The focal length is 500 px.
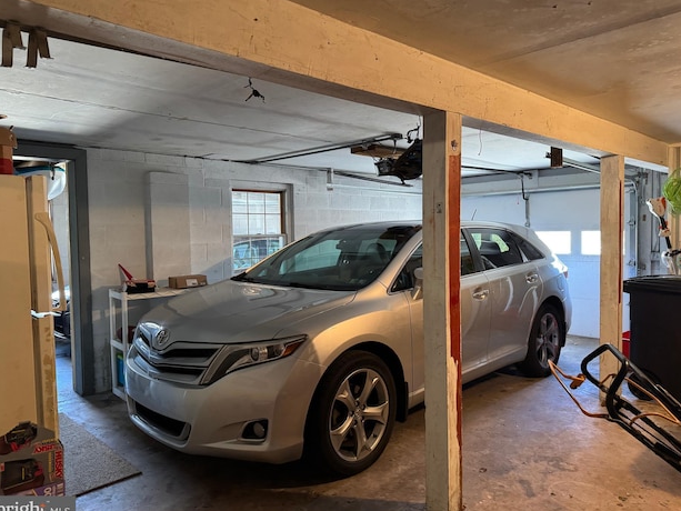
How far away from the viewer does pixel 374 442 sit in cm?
308

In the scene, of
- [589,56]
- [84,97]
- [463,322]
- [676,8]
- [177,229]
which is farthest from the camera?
[177,229]

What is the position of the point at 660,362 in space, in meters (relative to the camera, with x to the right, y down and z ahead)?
(2.59, 0.87, 4.01)

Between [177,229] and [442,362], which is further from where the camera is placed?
[177,229]

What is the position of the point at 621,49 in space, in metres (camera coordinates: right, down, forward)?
(1.31, -0.96, 2.32)

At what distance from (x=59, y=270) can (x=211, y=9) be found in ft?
4.18

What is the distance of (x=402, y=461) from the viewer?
3.16 meters

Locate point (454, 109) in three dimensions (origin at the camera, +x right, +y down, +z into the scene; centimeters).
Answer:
(56, -72, 245)

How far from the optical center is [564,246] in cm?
725

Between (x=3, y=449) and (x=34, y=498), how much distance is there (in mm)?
211

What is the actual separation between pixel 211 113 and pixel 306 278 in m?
1.40

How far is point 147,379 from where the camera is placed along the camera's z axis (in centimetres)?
298

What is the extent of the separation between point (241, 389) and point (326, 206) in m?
4.76

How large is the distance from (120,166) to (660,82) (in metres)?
4.67

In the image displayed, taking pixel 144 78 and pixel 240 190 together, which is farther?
pixel 240 190

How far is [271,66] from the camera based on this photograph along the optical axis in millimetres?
1739

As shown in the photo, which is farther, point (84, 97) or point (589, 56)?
point (84, 97)

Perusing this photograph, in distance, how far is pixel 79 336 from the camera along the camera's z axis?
16.0 feet

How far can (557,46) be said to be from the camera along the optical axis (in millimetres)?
2253

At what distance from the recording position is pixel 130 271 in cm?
522

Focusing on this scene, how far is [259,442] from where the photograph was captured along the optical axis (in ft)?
8.62

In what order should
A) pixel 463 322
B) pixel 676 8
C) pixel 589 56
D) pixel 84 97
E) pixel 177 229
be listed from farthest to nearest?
pixel 177 229 > pixel 463 322 > pixel 84 97 > pixel 589 56 > pixel 676 8

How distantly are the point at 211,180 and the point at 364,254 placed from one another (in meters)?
2.79
